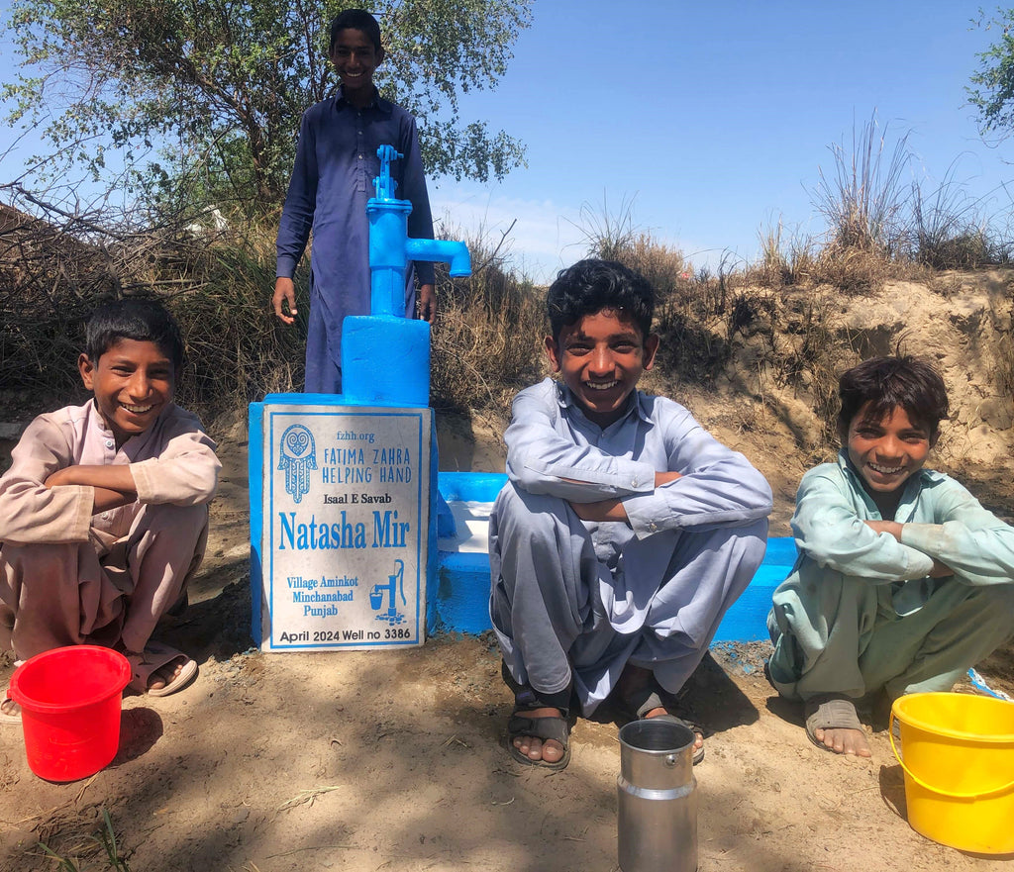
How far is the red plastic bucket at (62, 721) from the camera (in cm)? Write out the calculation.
Opposite edges: (69, 646), (69, 782)
Physical size ≈ 30.3 cm
Size in the image = 782 - 646 = 136 px
Focal length ≈ 740 px
Distance from the camera = focal length * physical size / size in the image = 740 * 30.3 / 136 = 164.9 cm
